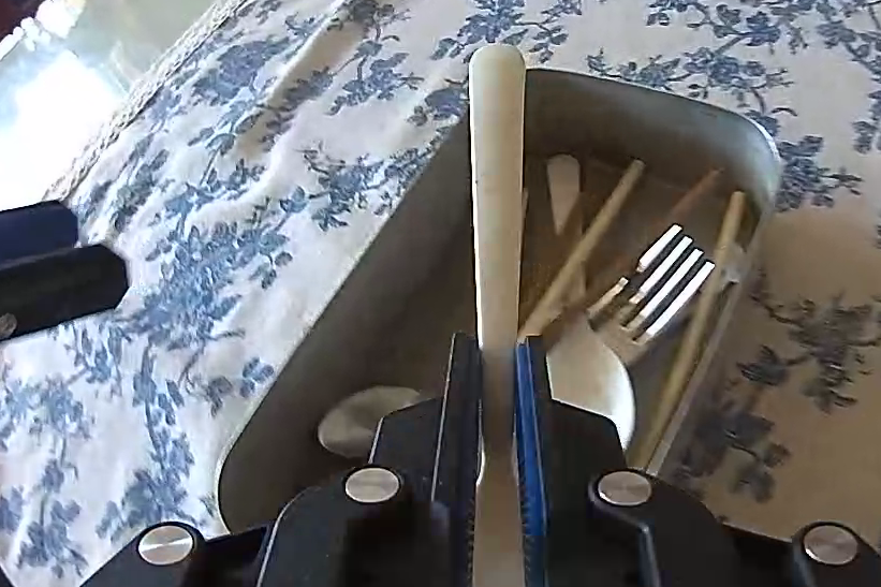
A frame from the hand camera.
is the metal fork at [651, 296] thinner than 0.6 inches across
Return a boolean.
False
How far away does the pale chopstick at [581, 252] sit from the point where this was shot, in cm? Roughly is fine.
About 25 centimetres.
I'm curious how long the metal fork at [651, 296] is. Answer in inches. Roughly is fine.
About 2 inches.
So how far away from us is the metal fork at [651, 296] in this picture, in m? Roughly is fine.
About 0.22 metres.
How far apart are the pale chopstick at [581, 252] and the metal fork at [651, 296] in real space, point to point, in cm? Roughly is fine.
About 4 centimetres.
